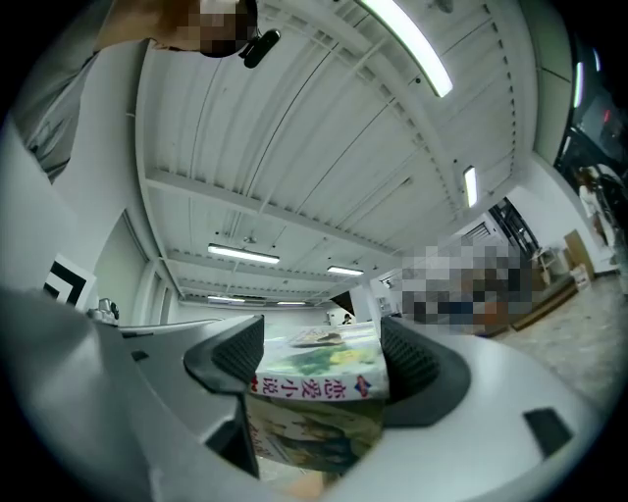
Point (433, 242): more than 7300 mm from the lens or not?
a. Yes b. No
b
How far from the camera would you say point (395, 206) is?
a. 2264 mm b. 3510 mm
a
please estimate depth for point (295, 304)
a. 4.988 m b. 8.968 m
a
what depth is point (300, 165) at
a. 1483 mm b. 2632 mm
a
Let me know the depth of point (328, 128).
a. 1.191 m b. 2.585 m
a
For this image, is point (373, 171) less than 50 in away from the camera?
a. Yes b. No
b
